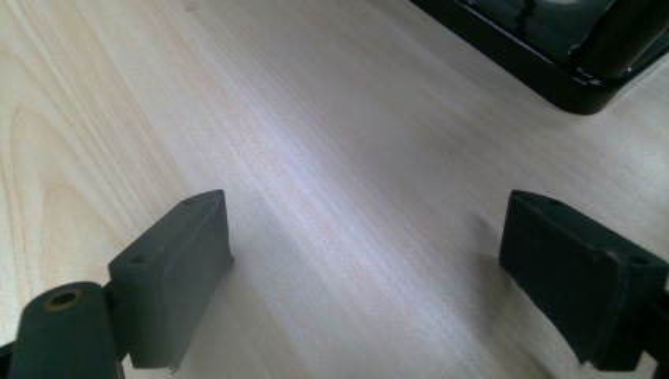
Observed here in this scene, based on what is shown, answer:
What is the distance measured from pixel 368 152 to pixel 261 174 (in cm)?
3.8

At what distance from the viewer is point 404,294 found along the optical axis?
9.7 centimetres

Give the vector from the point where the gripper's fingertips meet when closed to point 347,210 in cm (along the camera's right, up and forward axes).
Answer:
(-0.4, 0.0, -0.3)

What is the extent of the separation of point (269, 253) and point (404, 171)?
0.170 ft

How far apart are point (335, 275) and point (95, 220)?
0.079 meters

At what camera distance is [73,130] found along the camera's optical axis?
127 mm

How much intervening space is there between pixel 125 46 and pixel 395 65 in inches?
4.62

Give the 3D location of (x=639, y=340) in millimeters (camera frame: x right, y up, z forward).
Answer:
(54, -27, 60)

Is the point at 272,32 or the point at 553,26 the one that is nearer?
the point at 553,26

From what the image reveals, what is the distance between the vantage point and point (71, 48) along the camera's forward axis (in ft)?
0.489

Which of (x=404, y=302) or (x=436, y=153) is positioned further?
(x=436, y=153)

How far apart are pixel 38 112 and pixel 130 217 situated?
2.57 inches

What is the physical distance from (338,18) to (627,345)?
15.0 centimetres

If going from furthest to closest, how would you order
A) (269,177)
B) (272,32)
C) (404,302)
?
(272,32)
(269,177)
(404,302)

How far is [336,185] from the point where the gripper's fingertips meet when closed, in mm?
11

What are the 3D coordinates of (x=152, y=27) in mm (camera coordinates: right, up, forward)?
(-83, 73, 155)

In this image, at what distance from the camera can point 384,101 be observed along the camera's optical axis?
0.429 ft

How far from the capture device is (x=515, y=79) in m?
0.135

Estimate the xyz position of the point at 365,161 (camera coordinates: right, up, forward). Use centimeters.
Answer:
(1.1, 0.9, 11.8)

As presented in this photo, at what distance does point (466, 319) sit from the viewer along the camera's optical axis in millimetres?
93

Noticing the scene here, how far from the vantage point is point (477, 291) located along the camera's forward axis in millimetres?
97

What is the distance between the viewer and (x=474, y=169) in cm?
11.6

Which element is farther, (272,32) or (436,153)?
(272,32)

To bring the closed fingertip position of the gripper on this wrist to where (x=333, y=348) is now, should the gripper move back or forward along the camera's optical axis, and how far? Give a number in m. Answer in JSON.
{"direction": "back", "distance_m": 0.022}

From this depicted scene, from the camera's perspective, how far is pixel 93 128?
127mm

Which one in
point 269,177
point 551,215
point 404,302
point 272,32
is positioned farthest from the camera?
point 272,32

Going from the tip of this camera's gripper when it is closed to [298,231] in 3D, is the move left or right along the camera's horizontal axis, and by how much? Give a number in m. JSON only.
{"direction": "left", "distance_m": 0.020}
